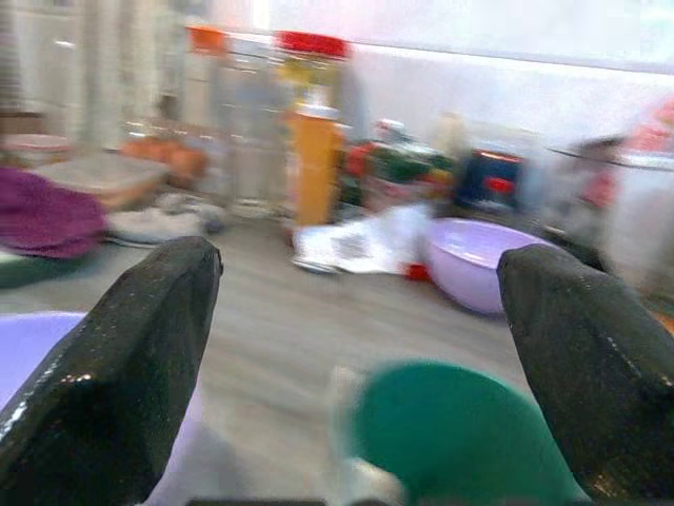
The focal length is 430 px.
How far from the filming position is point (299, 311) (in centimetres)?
38.0

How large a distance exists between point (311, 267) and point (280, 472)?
25.3cm

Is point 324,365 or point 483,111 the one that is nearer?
point 324,365

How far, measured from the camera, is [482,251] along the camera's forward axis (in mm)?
466

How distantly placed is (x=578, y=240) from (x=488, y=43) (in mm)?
279

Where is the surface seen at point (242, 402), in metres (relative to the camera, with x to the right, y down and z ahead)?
(-0.059, 0.097, 0.268)

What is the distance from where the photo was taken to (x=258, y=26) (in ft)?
2.39

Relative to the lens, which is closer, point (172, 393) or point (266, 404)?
point (172, 393)

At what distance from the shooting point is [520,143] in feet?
1.69

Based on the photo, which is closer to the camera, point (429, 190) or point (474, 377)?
point (474, 377)

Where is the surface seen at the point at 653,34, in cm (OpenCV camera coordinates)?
(33.5, -22.6, 45.6)

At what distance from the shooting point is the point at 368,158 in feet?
1.61

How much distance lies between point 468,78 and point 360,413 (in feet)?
1.71

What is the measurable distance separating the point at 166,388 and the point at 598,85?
573 mm

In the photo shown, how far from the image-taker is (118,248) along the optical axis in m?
0.46

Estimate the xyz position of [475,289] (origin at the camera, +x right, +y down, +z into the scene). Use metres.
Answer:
(0.124, 0.038, 0.385)

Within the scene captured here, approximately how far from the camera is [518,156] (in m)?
0.51

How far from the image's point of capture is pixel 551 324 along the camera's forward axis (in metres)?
0.08

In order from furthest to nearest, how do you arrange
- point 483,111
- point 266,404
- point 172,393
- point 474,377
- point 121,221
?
point 483,111, point 121,221, point 266,404, point 474,377, point 172,393

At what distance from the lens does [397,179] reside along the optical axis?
0.48m

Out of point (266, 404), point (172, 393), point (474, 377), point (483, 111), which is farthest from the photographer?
point (483, 111)

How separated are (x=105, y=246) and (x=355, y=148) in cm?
29.8

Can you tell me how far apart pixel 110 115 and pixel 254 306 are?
820mm
